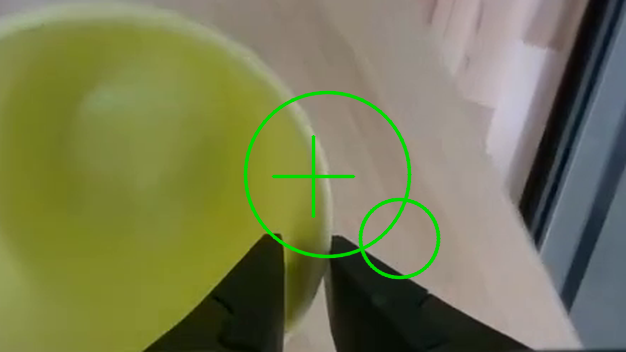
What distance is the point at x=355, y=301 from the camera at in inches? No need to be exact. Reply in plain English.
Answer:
About 3 in.
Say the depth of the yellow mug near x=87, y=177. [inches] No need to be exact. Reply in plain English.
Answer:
5 in or so.
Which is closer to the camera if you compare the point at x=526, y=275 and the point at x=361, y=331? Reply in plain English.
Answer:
The point at x=361, y=331 sits closer.
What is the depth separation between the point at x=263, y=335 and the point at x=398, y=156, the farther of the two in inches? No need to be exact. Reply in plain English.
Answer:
By about 6 in.
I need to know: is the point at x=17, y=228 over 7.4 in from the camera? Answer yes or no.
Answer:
No
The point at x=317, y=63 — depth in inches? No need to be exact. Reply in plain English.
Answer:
7 in, roughly.
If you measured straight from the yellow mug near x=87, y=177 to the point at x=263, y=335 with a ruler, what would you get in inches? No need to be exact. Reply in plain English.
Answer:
4 in or so.
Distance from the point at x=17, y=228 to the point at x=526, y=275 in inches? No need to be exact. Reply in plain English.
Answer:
9 in
